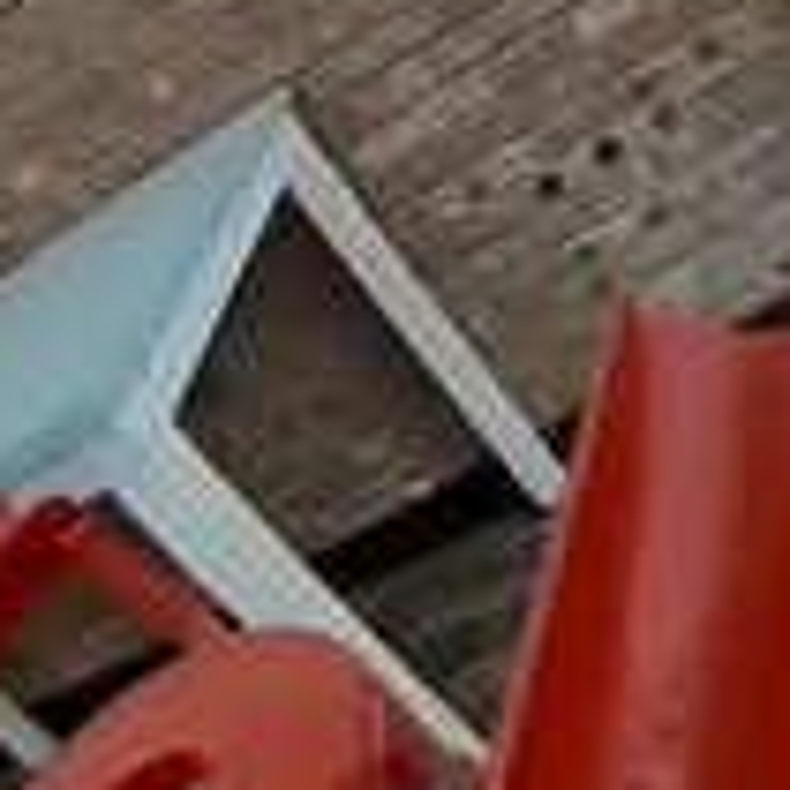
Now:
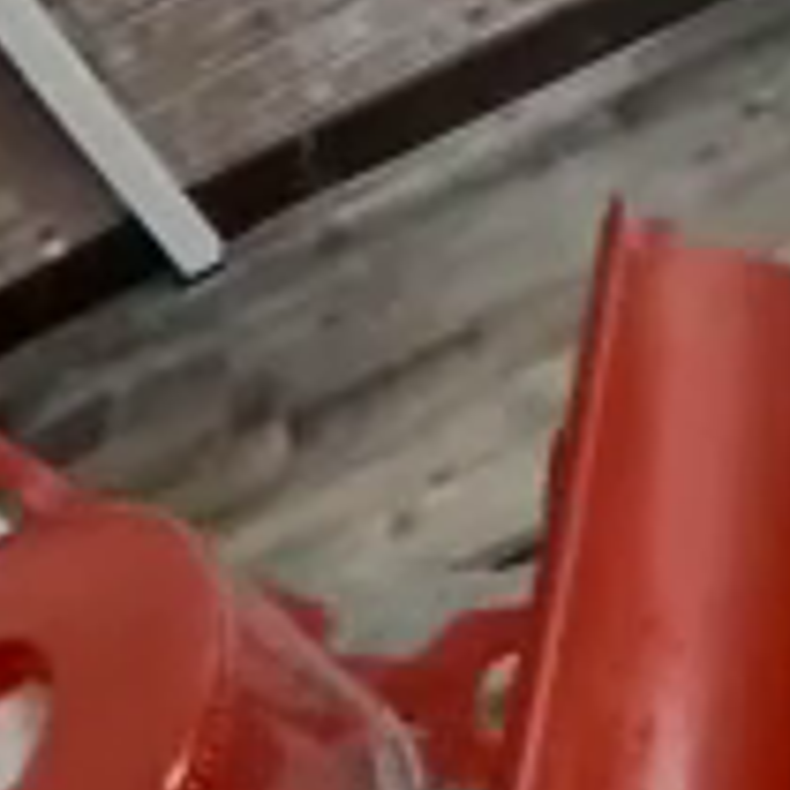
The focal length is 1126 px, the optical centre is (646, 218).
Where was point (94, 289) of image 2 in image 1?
[459, 521]
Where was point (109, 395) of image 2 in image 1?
[479, 614]
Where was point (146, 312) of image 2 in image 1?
[508, 540]
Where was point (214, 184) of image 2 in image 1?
[563, 427]
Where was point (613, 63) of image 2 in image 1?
out of view
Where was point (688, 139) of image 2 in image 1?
out of view
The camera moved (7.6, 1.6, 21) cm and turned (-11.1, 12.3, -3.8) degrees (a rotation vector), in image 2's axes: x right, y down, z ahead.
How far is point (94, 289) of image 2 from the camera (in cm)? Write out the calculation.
Match in image 1: (459, 521)
Lens distortion: too large to triangulate
Depth ≈ 146.2 cm
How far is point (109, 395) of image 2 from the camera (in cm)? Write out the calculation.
Match in image 1: (479, 614)
Lens distortion: too large to triangulate
Depth ≈ 132.5 cm
